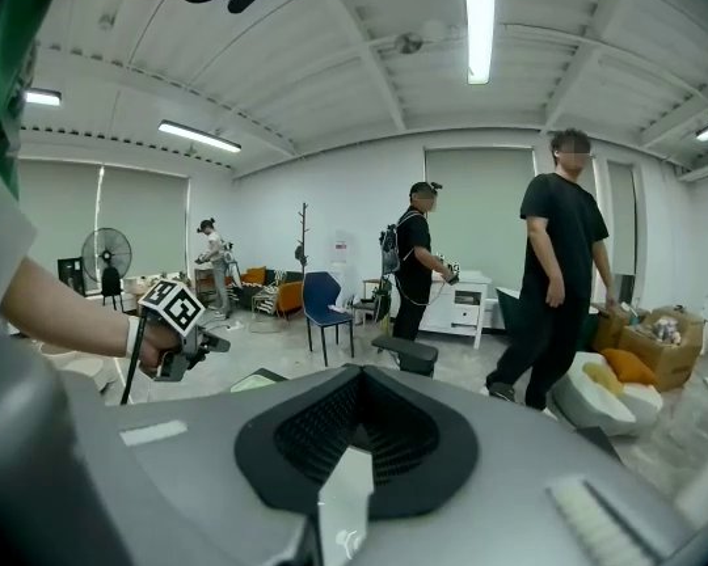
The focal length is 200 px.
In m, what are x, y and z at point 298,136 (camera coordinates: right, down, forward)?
(-0.889, -2.260, 2.582)

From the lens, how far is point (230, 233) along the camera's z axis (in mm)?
3881

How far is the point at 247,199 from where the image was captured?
366.8 cm

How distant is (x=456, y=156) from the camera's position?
220.8 centimetres

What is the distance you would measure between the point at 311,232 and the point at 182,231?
106.09 inches

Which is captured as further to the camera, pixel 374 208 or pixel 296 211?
pixel 296 211

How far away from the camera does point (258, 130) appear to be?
2177 millimetres

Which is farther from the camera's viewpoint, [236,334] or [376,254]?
[376,254]

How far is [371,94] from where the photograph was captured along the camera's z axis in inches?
66.54

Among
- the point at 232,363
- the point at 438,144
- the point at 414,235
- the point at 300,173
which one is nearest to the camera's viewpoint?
the point at 414,235

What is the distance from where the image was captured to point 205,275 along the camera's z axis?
11.128 feet

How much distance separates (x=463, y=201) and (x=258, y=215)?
3584 mm

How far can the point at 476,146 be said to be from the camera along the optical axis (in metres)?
2.013

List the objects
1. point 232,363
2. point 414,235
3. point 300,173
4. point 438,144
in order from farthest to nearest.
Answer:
point 300,173 → point 438,144 → point 232,363 → point 414,235

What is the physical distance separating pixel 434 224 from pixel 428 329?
4.555 ft

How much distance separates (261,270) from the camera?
11.749 ft

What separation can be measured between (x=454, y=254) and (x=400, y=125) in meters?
1.832

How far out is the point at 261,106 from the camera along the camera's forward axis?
5.811ft

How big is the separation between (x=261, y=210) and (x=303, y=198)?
103.6 cm

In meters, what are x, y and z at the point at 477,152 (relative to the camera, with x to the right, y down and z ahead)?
(1.676, -1.750, 2.084)

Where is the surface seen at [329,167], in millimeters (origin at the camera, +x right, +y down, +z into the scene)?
(-399, -1846, 2858)

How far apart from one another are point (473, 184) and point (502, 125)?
2.826ft
